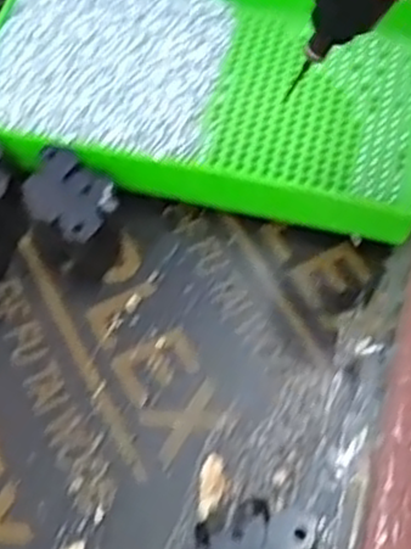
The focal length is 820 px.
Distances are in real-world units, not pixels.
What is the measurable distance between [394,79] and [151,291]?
0.187 meters

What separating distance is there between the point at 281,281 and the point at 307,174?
6.2 centimetres

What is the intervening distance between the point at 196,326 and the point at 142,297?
3.2 centimetres

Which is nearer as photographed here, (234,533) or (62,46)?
(234,533)

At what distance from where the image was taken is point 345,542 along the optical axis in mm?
355

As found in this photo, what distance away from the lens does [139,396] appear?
0.394 meters

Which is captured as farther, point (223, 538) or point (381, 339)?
point (381, 339)

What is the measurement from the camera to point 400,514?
350 mm

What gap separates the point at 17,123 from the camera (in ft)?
1.407

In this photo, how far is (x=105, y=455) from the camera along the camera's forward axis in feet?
1.254

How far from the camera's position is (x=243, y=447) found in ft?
1.239

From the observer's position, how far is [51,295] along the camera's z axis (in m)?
0.418

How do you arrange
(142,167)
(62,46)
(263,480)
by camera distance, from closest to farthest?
(263,480) < (142,167) < (62,46)

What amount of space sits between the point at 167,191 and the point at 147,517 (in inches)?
6.29

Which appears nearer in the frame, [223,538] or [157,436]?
[223,538]

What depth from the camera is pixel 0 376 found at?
1.323ft

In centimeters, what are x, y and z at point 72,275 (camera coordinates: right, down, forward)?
(-6.6, 0.0, 42.3)

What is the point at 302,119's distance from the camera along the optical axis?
17.74 inches

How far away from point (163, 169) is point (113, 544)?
17.6 centimetres

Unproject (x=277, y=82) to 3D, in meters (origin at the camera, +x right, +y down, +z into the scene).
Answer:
(0.041, -0.110, 0.461)

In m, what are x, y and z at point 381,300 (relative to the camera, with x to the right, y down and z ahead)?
(0.089, 0.013, 0.408)

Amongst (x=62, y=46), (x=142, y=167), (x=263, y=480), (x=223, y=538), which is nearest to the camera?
(x=223, y=538)

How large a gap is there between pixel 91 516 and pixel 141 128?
195 mm
